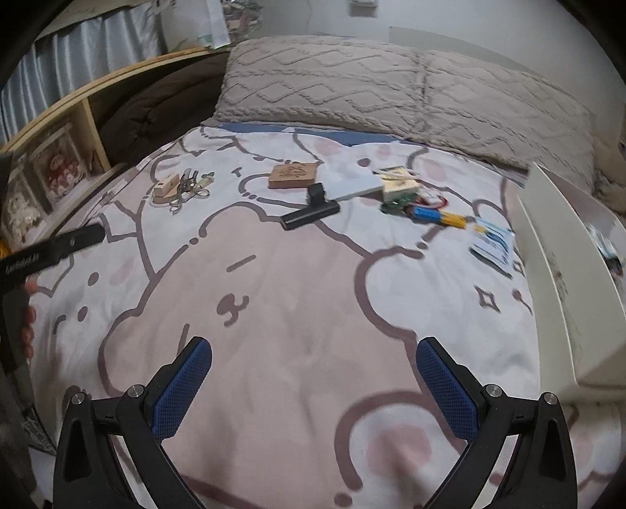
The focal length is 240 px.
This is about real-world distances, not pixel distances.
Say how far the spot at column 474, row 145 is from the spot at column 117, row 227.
82.6 centimeters
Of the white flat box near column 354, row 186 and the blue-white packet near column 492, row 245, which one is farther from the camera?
the white flat box
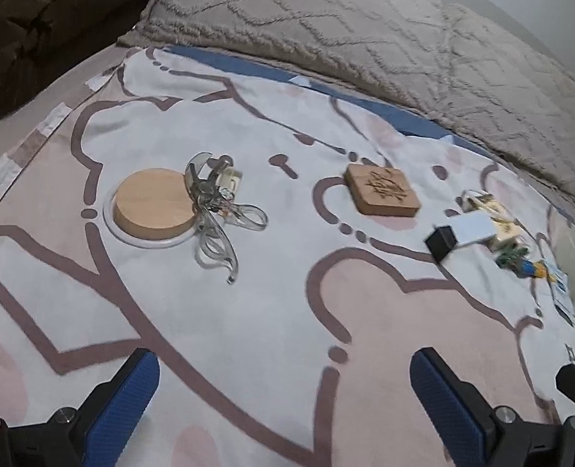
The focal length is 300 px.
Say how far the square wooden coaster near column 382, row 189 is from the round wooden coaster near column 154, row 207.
22.2 centimeters
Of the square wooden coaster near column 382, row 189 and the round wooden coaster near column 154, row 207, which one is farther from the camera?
the square wooden coaster
